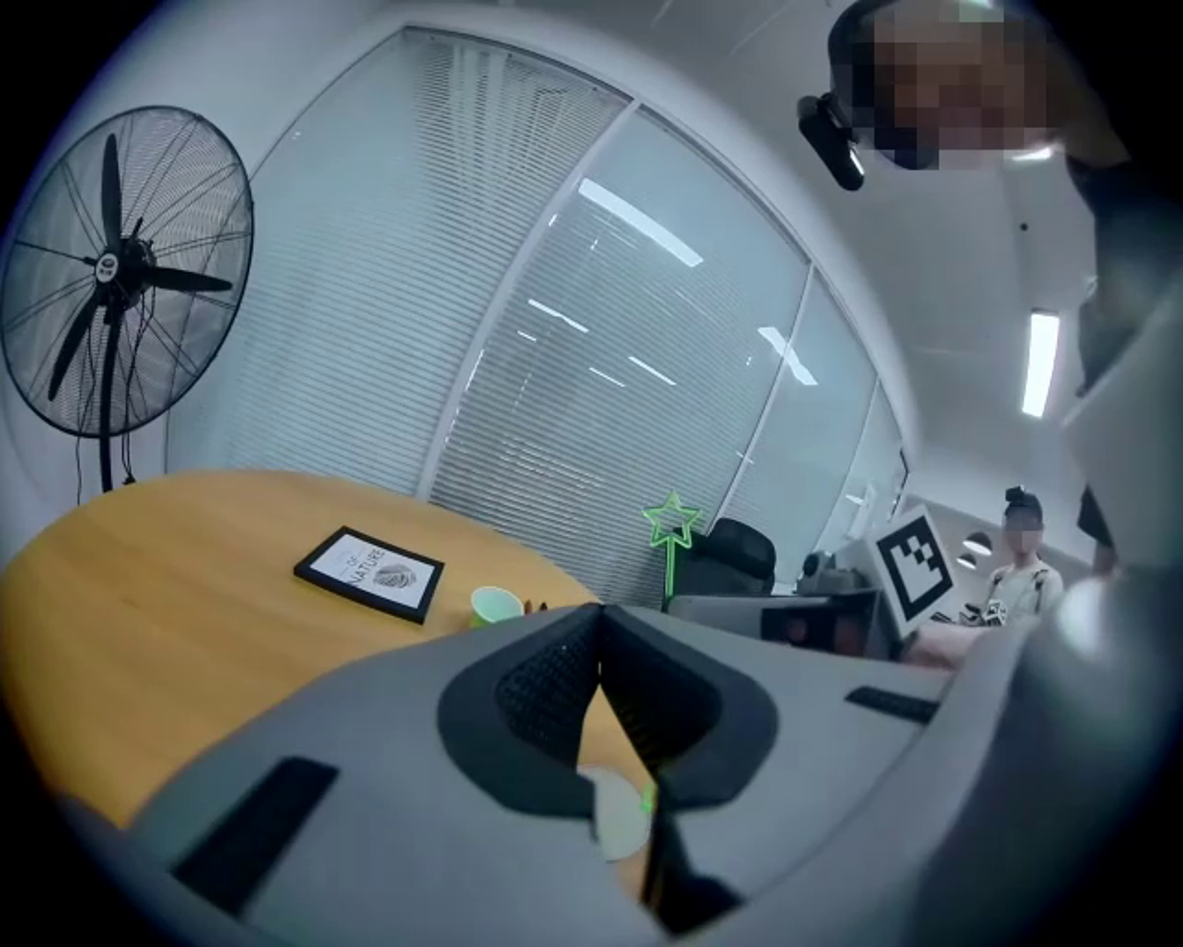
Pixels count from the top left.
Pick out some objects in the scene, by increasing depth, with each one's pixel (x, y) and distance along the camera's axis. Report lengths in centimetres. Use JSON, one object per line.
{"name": "light green cup", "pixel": [488, 603], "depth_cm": 35.8}
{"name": "black office chair", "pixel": [734, 557], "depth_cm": 97.7}

